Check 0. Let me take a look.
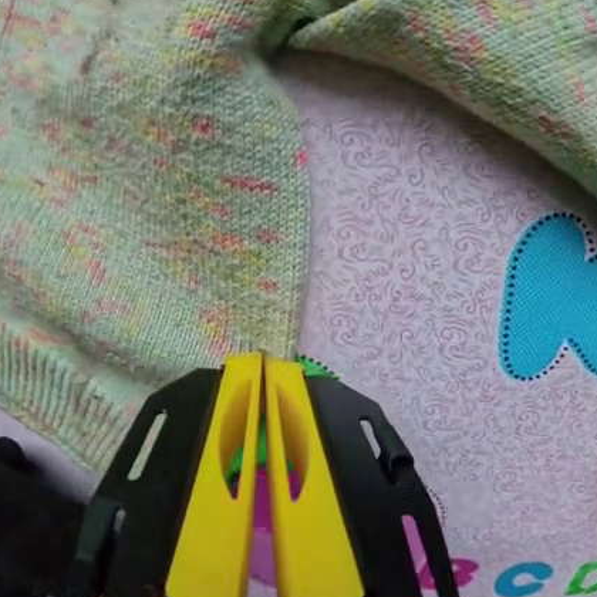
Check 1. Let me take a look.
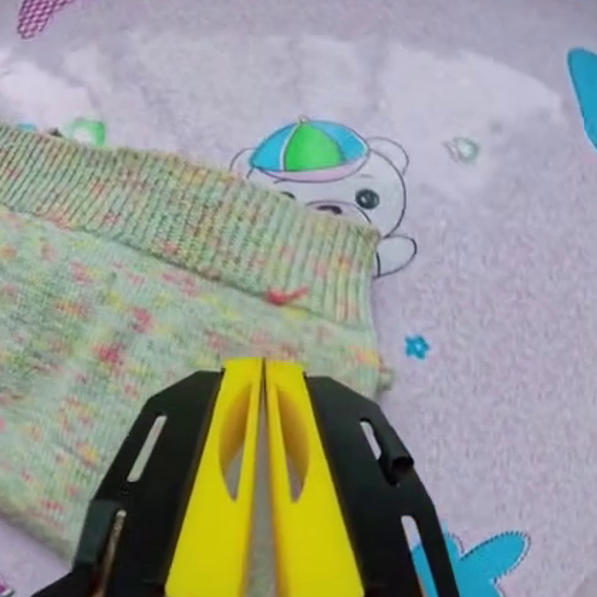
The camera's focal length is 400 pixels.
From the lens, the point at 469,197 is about 22.4 cm away.
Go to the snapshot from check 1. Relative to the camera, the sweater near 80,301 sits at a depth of 19.6 cm.
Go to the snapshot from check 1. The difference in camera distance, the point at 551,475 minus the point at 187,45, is -4.4 cm.
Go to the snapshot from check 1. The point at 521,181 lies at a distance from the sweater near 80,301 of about 26.9 cm.
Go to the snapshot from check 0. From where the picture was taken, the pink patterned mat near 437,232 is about 14.7 cm away.
